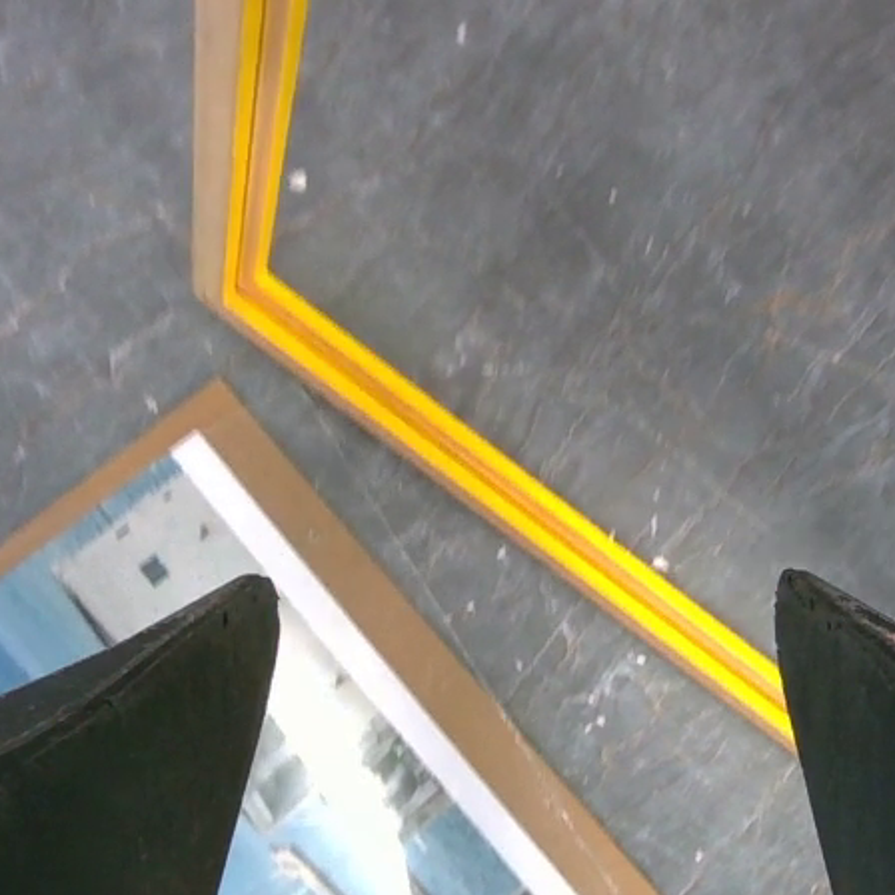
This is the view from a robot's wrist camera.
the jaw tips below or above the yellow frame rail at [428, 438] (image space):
below
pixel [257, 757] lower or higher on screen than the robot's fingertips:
lower
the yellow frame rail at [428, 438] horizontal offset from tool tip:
left by 4 centimetres
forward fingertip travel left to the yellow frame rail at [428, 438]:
17 centimetres
